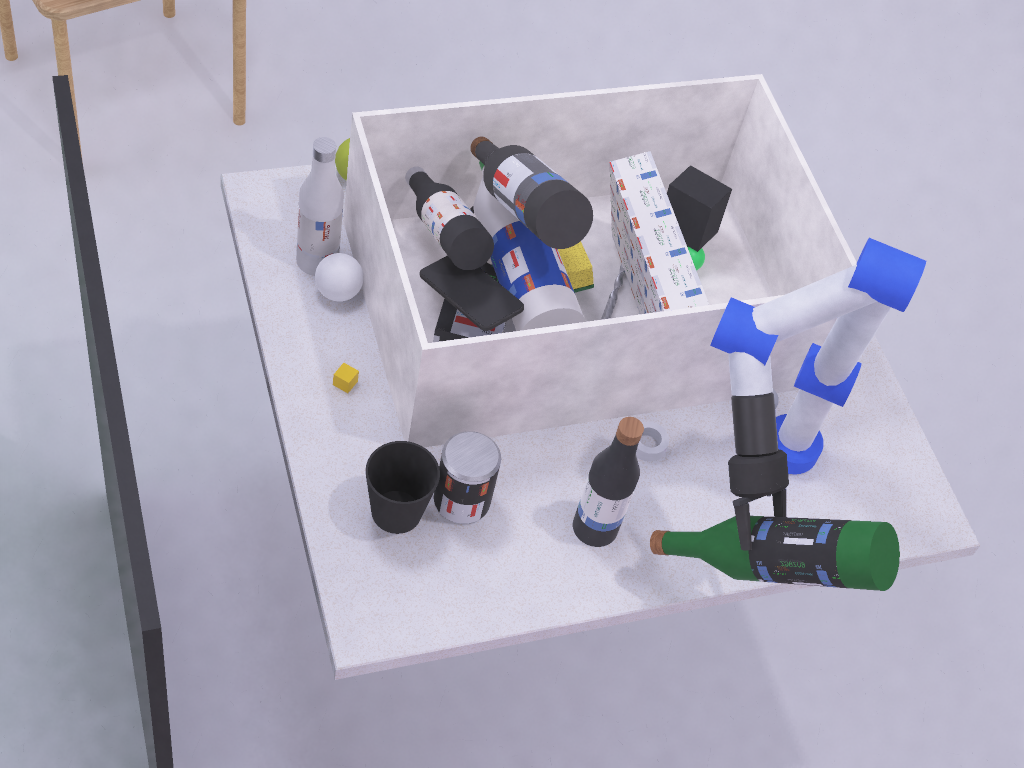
Query: please estimate depth for the box seen at column 651, row 239
Tell me briefly.
Result: About 2.07 meters from the camera.
Query: Looking at this photo, what's the depth of the bottle seen at column 319, row 209? Tell me briefly.
Result: I'd estimate 2.09 meters.
Query: How far off is the ball seen at column 339, row 277 from whoever took this picture? Tell me briefly.
Result: Close to 2.13 meters.
